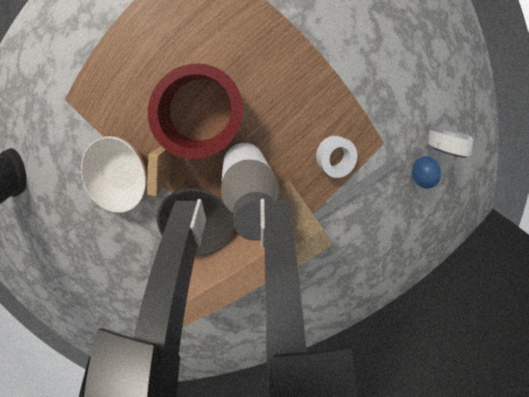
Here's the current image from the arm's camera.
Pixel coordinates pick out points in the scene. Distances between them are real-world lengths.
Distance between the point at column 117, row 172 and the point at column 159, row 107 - 12.4 cm
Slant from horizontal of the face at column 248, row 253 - 90°
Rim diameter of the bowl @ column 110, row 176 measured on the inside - 9.8 cm
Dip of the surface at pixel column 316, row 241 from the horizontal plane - 0°
